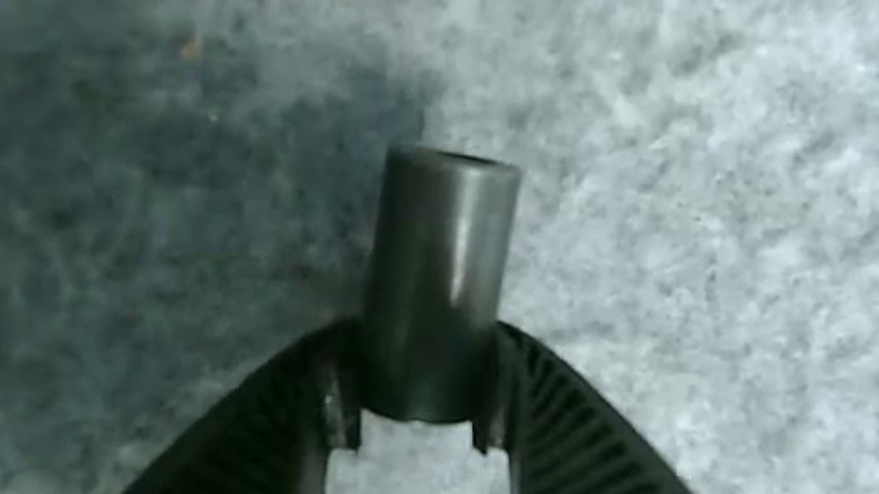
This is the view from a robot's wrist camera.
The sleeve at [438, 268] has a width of 1.8 cm.
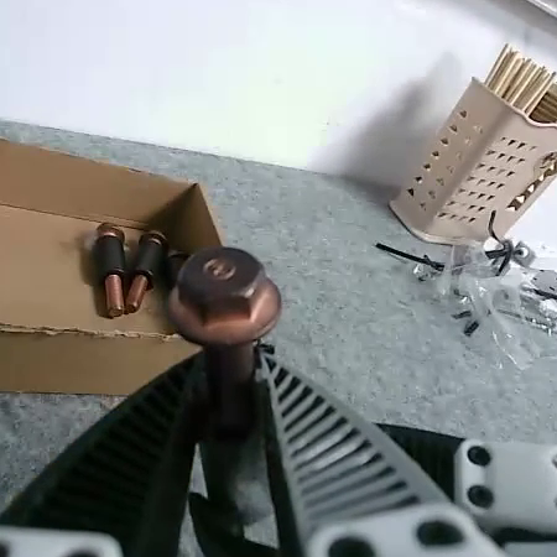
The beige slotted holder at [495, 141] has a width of 12.6 cm.
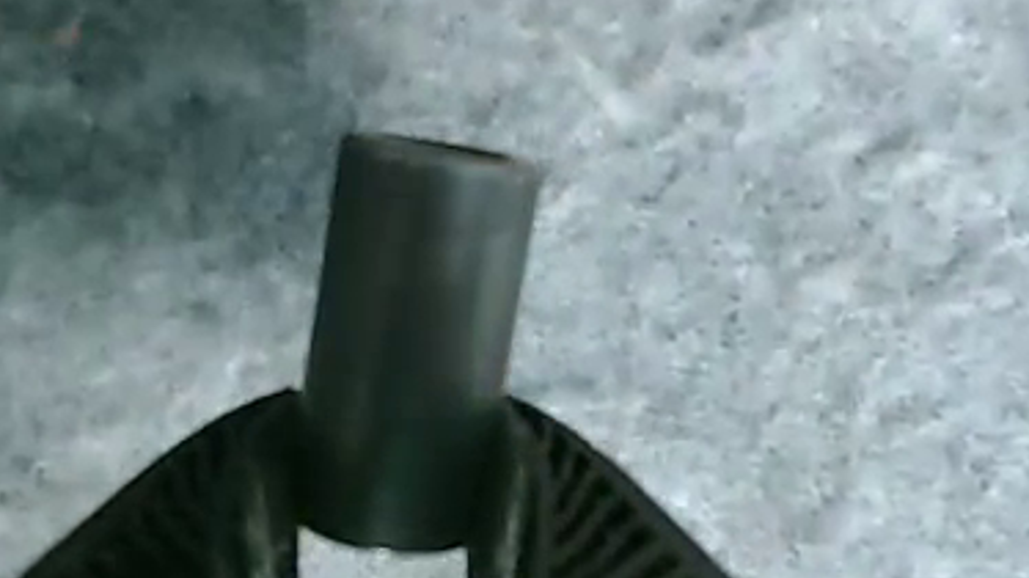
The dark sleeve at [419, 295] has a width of 1.8 cm.
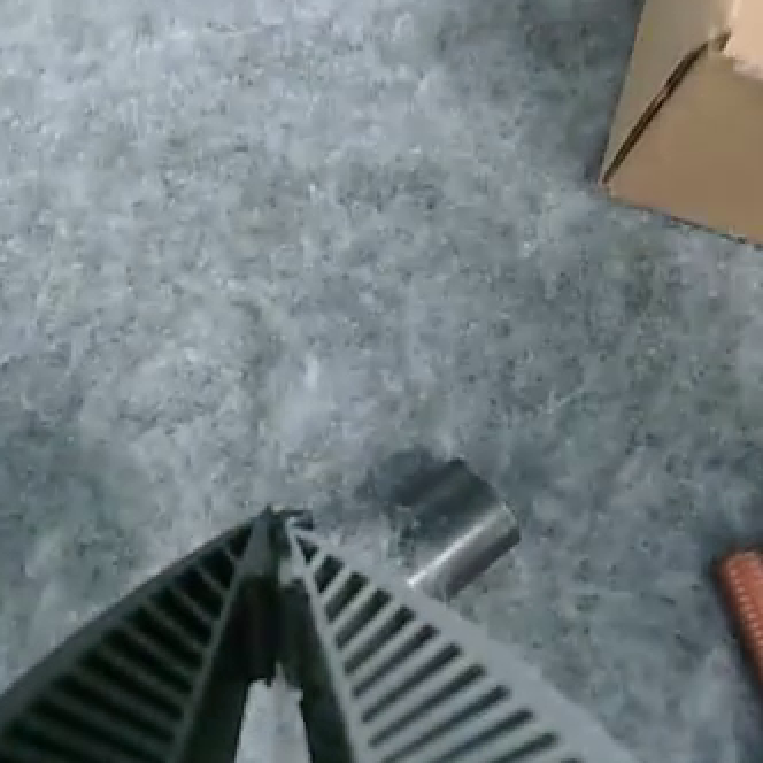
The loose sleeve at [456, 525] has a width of 1.7 cm.
